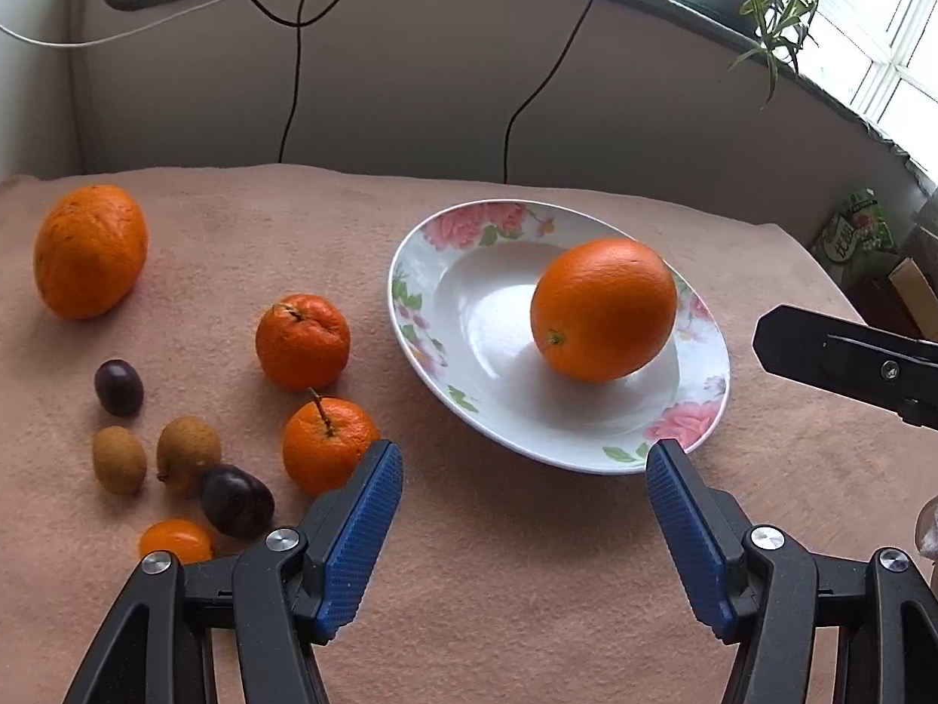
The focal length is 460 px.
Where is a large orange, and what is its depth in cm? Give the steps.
Position in the image: (602, 310)
Endpoints: (531, 310), (675, 310)
Size in pixels = 675 - 531 = 144 px
Actual size ~ 6.3 cm
Depth = focal length * actual size / size in pixels = 460 * 6.3 / 144 = 20.1 cm
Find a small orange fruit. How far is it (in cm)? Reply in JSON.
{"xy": [301, 340], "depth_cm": 16.6}
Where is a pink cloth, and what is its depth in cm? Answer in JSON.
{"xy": [523, 654], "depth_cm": 13.1}
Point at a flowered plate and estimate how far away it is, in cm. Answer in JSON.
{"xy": [464, 276], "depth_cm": 24.3}
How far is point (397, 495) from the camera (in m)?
0.112
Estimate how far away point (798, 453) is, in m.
0.238
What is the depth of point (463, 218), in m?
0.253
